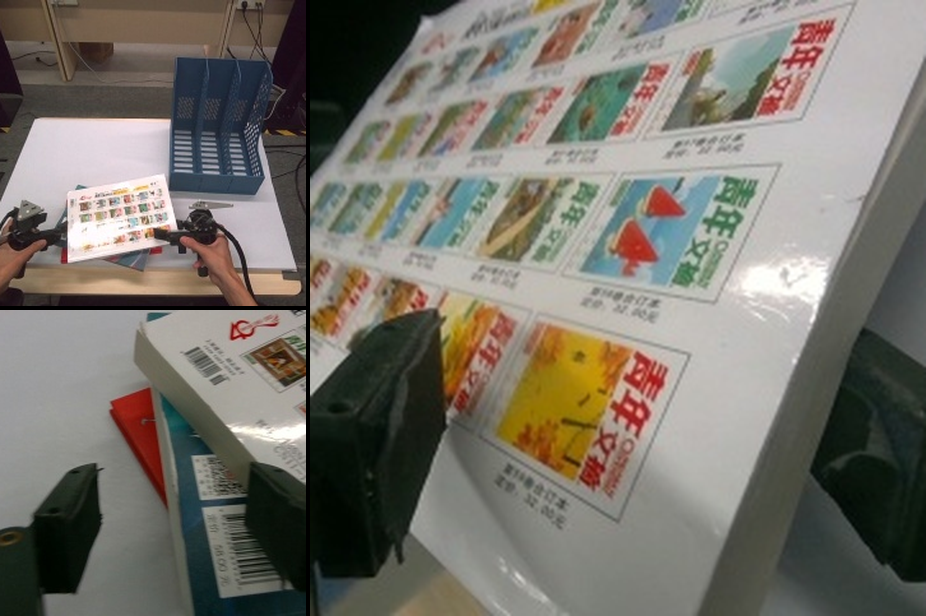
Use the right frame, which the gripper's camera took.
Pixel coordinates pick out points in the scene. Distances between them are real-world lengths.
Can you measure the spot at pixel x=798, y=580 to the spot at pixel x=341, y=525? 9.6 cm
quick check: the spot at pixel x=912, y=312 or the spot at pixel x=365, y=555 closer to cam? The spot at pixel x=365, y=555
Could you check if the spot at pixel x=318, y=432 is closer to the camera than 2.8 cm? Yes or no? No
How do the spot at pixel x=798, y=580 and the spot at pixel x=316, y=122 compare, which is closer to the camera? The spot at pixel x=798, y=580
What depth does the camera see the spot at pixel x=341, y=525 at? 6.5 cm
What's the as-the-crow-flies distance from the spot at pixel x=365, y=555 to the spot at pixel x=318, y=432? 1.7 cm
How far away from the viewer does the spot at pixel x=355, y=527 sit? 6.5 cm
